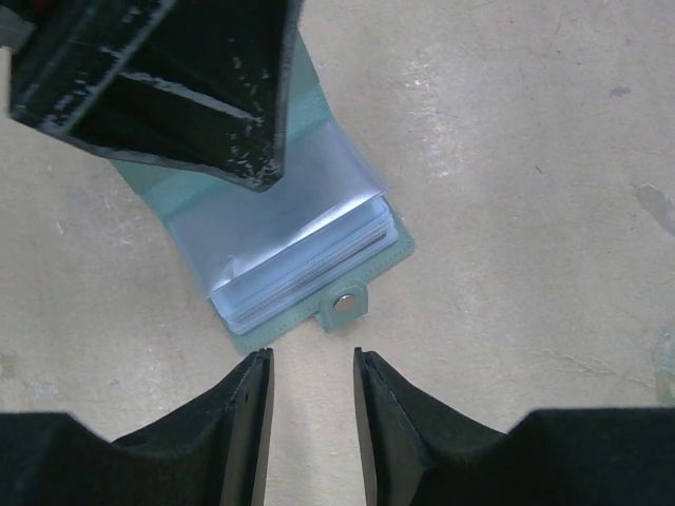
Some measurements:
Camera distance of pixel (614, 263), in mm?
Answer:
around 241 millimeters
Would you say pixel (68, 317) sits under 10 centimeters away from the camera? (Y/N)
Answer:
N
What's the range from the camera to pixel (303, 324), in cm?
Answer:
around 23.2 centimeters
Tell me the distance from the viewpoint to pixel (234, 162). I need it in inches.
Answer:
around 5.7 inches
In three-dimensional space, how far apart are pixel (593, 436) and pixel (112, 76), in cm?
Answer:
around 10.0 centimeters
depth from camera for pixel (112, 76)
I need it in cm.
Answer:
around 9.2 centimeters
